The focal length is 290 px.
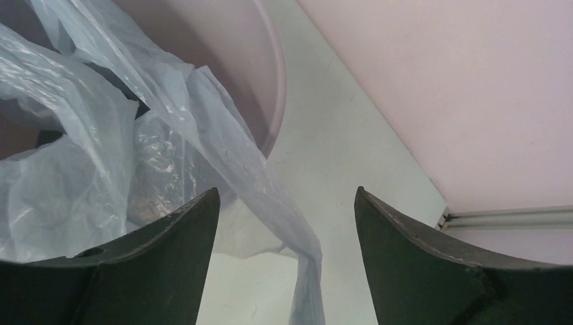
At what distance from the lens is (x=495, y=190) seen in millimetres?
603

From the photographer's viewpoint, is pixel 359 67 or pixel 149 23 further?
pixel 359 67

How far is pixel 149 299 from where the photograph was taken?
74mm

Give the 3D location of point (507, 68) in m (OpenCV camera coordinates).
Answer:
(0.345, -0.149, 0.455)

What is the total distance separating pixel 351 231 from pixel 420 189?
8.87 inches

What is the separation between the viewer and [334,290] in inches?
19.84

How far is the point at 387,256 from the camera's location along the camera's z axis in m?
0.102

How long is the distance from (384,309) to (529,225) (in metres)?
0.646

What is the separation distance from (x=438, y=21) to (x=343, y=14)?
181 millimetres

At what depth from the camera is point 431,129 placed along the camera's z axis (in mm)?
611

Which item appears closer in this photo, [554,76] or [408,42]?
[554,76]

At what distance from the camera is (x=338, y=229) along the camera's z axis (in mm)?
536

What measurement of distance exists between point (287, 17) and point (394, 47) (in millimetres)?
224

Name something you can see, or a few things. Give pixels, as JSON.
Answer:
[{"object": "bag", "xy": [101, 135]}]

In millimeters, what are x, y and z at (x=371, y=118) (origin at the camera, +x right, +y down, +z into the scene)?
(182, -98, 640)

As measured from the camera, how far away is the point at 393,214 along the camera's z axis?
10.6 cm

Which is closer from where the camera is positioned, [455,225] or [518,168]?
[518,168]

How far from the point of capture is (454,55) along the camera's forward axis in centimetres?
49.2
